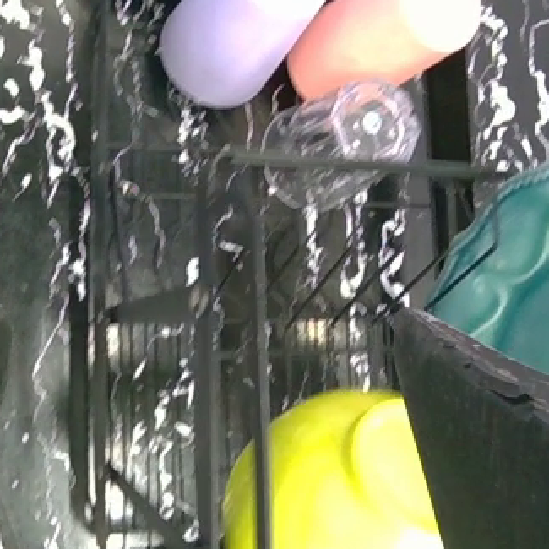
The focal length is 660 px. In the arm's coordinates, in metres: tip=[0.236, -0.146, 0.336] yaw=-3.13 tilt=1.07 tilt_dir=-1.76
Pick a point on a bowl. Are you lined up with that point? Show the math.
Bowl: at (347, 516)
Spot straight below the gripper: (47, 335)
Offset right in the picture ≈ 0.069 m
Offset up in the picture ≈ -0.060 m
Picture right, in the arm's axes = (cos(yaw), sin(yaw)) = (cos(-3.13), sin(-3.13)) = (-1.000, -0.012)
Picture up, in the arm's axes = (-sin(yaw), cos(yaw)) = (0.012, -1.000)
Move = offset right × picture right + offset up × picture up = 0.069 × (-1.000, -0.012) + (-0.060) × (0.012, -1.000) = (-0.070, 0.059) m
Target = tip + move = (0.236, -0.146) + (-0.070, 0.059) = (0.166, -0.087) m
Length of the move = √((-0.070)² + 0.059²) = 0.092 m
Lined up (within 0.02 m)? 0.092 ≥ 0.02, so no
